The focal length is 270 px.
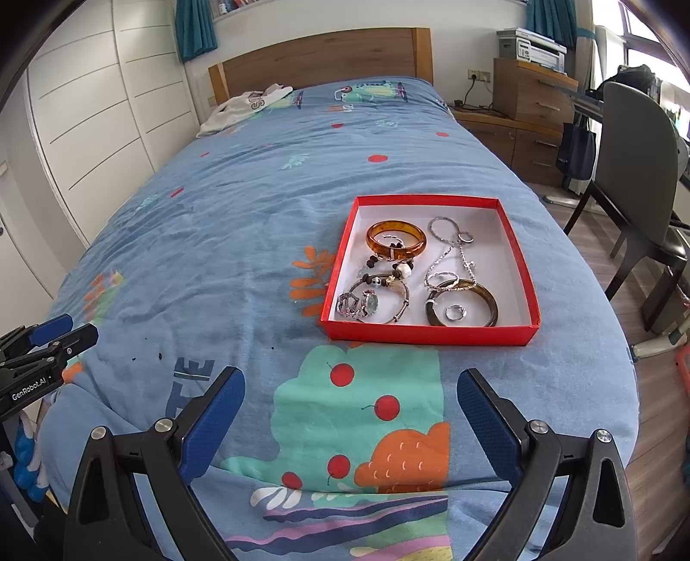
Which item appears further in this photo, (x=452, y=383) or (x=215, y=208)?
(x=215, y=208)

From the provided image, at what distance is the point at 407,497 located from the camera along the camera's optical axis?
0.150m

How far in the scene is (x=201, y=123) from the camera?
5.340 ft

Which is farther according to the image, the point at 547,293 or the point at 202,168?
the point at 202,168

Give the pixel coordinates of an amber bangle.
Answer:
(396,239)

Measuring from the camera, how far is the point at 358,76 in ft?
4.288

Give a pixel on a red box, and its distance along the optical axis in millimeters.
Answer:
(524,267), 235 millimeters

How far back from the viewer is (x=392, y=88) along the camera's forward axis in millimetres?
1073

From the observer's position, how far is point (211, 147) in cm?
91.0

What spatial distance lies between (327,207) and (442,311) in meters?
0.251

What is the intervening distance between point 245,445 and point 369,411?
0.396ft

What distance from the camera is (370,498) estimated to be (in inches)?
6.26

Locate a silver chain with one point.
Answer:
(451,248)

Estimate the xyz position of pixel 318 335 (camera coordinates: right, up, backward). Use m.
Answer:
(-0.032, -0.041, -0.264)

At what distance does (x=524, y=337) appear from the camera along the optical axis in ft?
0.668

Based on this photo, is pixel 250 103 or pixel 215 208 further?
pixel 250 103

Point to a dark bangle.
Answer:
[462,303]

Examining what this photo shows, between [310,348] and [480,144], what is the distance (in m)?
0.761

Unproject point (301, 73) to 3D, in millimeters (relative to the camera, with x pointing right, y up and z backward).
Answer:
(-331, 1478, -1303)

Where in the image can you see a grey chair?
(634, 172)

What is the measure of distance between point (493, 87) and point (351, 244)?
76.22 inches

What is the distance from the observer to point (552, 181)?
1330 millimetres
